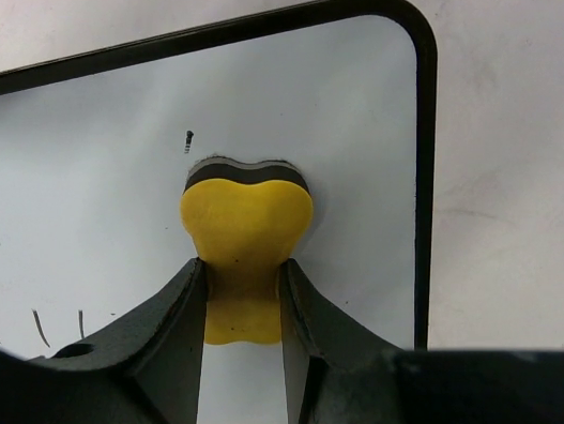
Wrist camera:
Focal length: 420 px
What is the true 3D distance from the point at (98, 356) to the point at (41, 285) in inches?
Straight line: 4.6 in.
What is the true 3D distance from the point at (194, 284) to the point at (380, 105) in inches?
Straight line: 3.0 in.
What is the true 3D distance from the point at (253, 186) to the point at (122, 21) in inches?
Straight line: 8.3 in.
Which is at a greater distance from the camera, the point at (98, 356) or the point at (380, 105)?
Farther: the point at (380, 105)
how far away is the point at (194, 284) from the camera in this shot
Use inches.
About 4.5 in.
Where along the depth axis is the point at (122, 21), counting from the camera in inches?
Roughly 10.8 in from the viewpoint.
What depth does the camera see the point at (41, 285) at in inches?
It's roughly 6.4 in from the lens.
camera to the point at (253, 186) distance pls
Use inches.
Looks like 5.1 in.
